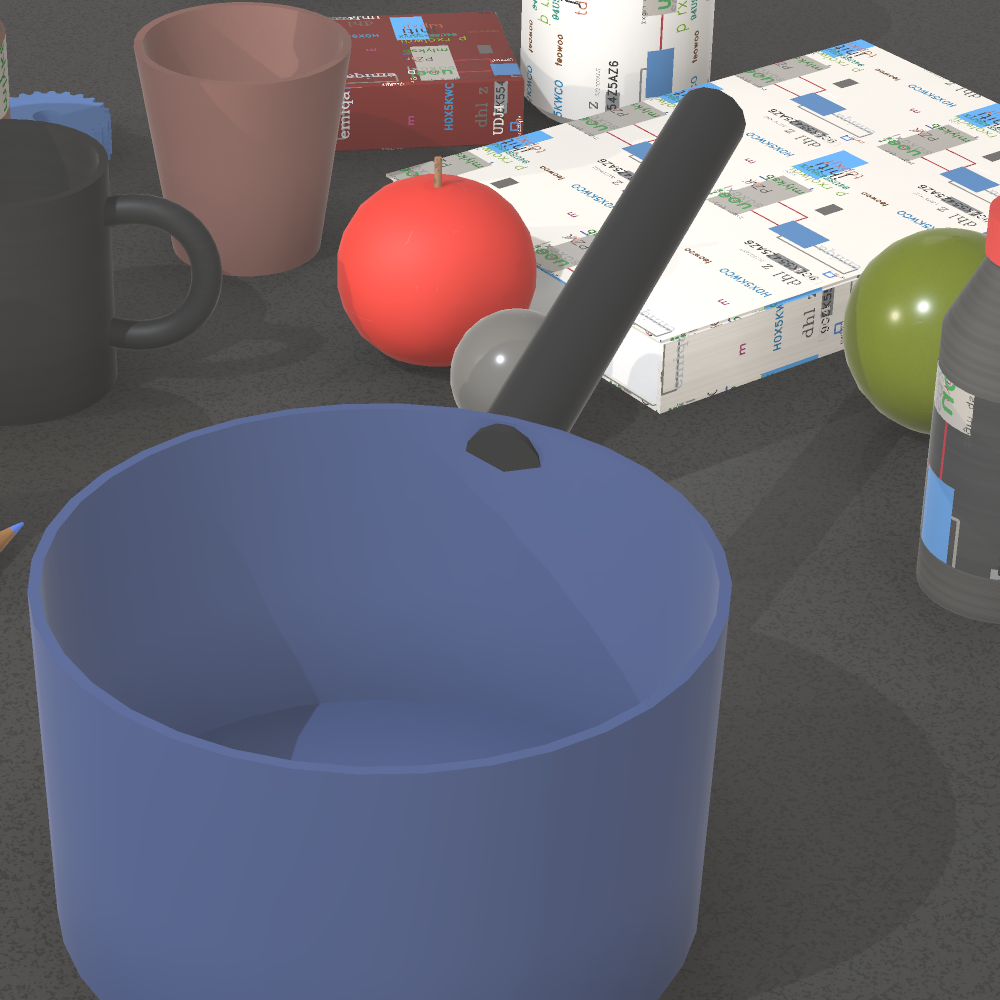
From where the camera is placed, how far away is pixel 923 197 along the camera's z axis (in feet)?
3.69

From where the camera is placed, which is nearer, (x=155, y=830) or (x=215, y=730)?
(x=155, y=830)

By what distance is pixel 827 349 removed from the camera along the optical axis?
1.07 m

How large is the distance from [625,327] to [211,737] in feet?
0.53

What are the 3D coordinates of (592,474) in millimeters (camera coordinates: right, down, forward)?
(24, -7, 827)

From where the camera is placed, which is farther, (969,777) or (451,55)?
(451,55)

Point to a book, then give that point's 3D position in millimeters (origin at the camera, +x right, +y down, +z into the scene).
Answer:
(768, 217), at (94, -99, 1108)

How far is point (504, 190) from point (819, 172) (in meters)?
0.12

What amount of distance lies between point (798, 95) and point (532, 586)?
40.4 cm

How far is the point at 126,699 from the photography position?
0.84 meters

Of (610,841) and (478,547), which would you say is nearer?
(610,841)

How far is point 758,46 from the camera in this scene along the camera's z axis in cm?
131.3

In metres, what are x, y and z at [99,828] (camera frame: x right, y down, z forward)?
(-0.094, 0.077, 0.741)

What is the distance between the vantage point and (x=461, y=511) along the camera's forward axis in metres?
0.85

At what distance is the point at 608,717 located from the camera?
2.801 feet

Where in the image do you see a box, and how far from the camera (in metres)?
(429, 82), 1.203 metres

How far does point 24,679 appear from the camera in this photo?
0.90 meters

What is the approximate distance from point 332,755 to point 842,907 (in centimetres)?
14.5

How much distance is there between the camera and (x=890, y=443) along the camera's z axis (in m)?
1.02
